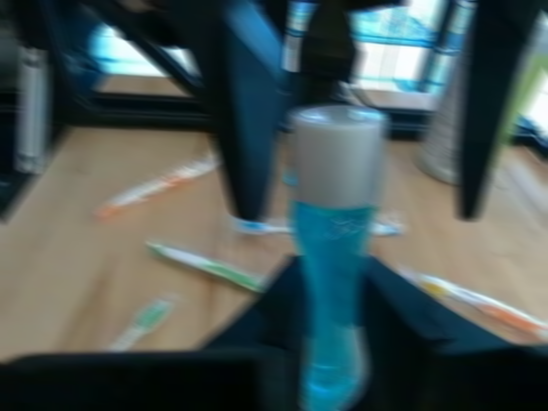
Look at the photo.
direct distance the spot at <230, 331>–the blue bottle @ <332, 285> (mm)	38
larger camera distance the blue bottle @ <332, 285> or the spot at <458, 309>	spot at <458, 309>
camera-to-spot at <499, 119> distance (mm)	75
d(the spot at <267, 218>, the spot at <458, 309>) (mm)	219
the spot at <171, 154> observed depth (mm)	510
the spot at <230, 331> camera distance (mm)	64
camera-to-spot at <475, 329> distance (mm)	62
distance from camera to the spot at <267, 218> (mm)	426
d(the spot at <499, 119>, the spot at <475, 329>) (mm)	44
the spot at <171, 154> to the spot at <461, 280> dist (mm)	389
